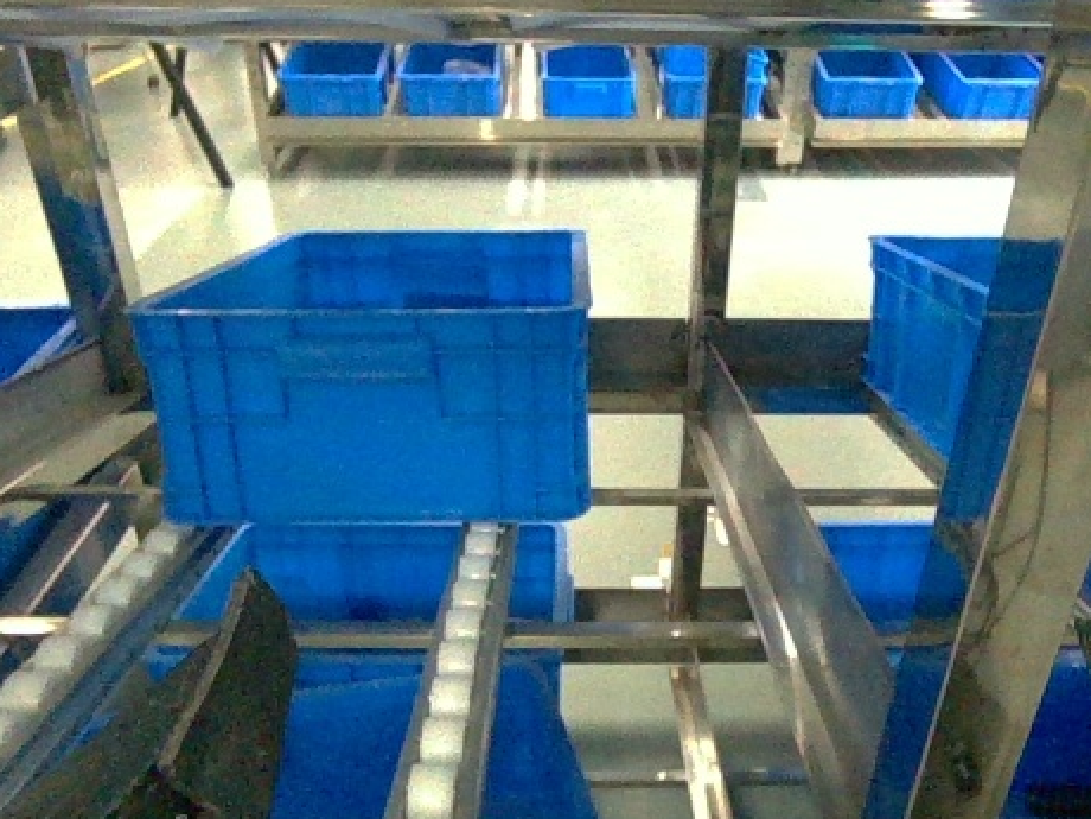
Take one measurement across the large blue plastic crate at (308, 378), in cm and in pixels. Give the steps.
True size ≈ 30.2 cm
Opposite edges: (151, 380), (587, 375)
Size in pixels = √((587 - 151)² + (380 - 375)²) = 436 px
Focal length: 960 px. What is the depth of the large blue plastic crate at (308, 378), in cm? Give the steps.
Depth = focal length × true size / size in pixels = 960 × 30.2 / 436 = 66.5 cm
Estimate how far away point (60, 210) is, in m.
0.968
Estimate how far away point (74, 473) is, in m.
0.926
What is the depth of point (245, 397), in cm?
66.6
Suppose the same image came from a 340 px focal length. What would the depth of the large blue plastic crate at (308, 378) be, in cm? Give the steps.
Depth = focal length × true size / size in pixels = 340 × 30.2 / 436 = 23.6 cm
